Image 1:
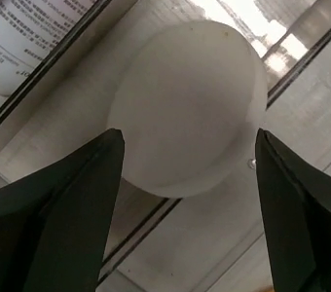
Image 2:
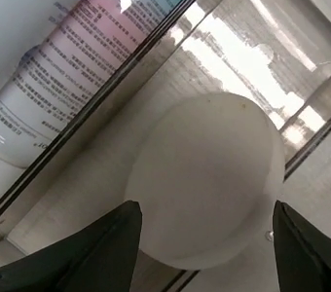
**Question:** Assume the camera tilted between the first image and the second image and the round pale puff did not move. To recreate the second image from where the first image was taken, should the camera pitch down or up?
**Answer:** up

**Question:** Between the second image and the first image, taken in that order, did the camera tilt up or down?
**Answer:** down

